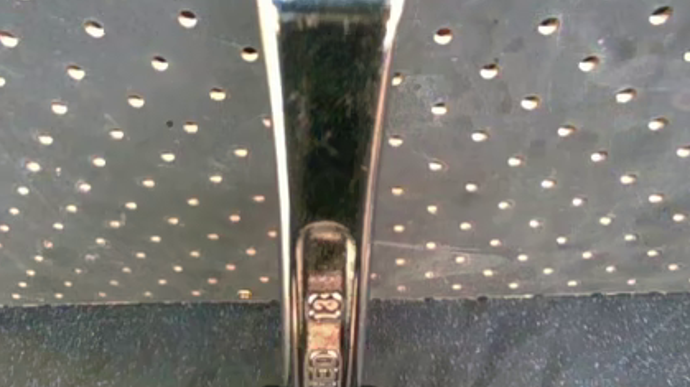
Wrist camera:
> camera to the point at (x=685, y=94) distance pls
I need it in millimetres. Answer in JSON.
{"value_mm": 158}
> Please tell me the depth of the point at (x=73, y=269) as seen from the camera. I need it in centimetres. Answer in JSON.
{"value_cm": 25.1}
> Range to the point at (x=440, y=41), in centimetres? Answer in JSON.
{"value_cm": 14.4}
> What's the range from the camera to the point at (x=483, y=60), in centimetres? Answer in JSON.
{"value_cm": 14.9}
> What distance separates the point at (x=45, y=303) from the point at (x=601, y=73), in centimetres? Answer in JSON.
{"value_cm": 28.8}
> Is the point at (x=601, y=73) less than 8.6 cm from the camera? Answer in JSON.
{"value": false}
